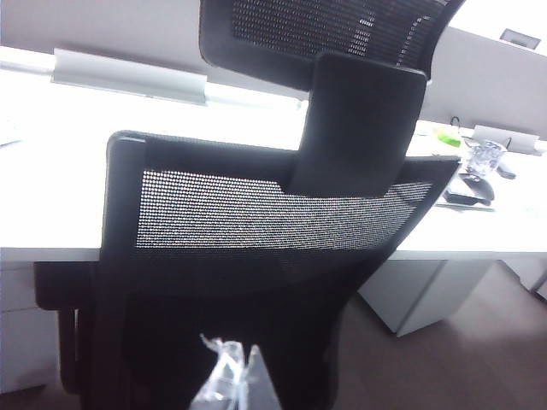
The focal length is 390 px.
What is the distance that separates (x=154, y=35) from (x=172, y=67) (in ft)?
0.298

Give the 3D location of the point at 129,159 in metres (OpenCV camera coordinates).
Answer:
(-0.134, -0.042, 0.345)

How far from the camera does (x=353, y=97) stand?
13.84 inches

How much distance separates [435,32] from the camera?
41.4cm

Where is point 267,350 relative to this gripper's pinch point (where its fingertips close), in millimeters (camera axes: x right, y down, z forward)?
(-13, 211, 572)

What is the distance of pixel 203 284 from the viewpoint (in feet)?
1.679

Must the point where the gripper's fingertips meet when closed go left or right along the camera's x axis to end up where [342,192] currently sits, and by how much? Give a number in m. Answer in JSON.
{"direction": "right", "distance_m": 0.076}

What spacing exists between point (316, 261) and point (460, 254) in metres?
0.394

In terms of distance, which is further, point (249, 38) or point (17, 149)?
point (17, 149)

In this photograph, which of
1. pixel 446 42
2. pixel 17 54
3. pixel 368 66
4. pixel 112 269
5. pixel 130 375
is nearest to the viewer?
pixel 368 66

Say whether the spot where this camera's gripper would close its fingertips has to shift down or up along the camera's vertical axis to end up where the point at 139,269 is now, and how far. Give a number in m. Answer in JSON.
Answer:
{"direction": "down", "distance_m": 0.036}

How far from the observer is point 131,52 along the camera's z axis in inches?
40.20

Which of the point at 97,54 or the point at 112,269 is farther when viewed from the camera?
the point at 97,54

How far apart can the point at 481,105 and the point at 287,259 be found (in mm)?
1273

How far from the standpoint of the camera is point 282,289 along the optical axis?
1.901ft

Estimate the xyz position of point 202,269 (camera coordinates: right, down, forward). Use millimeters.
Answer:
(-99, 80, 489)

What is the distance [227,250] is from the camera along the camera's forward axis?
18.81 inches

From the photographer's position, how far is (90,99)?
87.7 centimetres

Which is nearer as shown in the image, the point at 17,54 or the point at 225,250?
the point at 225,250

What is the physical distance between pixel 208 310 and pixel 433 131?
40.03 inches

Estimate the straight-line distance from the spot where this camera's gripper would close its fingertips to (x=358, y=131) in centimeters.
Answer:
30.8

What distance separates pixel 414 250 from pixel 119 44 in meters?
0.877

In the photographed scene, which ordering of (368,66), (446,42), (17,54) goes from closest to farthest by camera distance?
1. (368,66)
2. (17,54)
3. (446,42)

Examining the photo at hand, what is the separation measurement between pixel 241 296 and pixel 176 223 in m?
0.184

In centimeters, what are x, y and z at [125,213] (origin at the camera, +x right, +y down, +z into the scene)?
(-15.5, 0.8, 38.9)

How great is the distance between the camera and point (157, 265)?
0.459 meters

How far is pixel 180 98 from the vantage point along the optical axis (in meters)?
1.030
